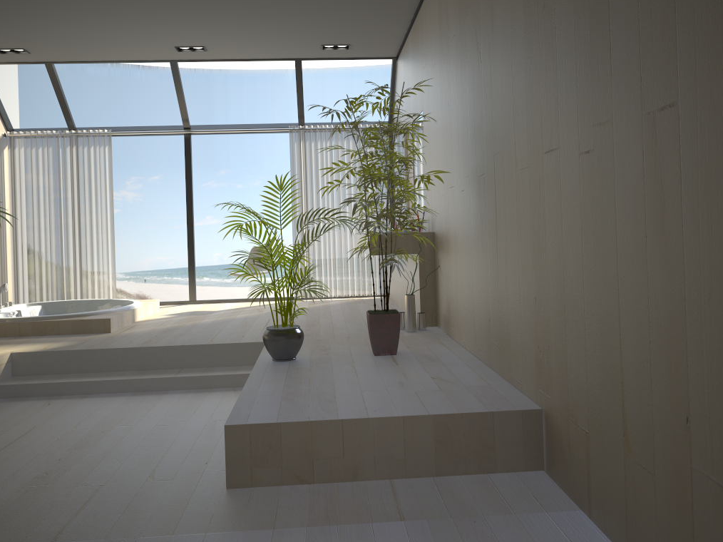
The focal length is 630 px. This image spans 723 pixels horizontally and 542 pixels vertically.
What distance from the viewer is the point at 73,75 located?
1587 cm

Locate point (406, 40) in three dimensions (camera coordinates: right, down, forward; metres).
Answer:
(0.46, -2.32, 6.21)

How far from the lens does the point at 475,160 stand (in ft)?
12.1

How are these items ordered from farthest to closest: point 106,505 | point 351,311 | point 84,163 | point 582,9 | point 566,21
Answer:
point 84,163, point 351,311, point 106,505, point 566,21, point 582,9

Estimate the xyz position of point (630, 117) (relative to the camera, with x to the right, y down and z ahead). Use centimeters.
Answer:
(80, -46, 185)

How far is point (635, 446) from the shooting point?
1949mm

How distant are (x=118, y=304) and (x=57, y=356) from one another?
224 centimetres

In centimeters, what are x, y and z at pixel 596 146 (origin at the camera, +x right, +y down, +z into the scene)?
(79, -42, 209)

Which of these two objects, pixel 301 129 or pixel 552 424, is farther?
pixel 301 129

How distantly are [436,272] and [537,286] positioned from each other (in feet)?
7.93

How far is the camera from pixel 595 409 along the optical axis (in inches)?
87.4

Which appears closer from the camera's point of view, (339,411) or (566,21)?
(566,21)

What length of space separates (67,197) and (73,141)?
25.9 inches

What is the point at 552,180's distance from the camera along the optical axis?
2500 mm

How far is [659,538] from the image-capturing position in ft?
6.05

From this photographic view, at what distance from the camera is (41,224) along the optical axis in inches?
290

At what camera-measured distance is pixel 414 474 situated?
273cm

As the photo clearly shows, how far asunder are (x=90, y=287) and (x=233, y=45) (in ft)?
10.9

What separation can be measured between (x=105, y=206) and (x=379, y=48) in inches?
145

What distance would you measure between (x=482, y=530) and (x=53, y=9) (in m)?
5.25

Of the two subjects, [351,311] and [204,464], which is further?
[351,311]

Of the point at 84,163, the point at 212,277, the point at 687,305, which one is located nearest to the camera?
the point at 687,305

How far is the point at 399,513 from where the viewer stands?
94.3 inches
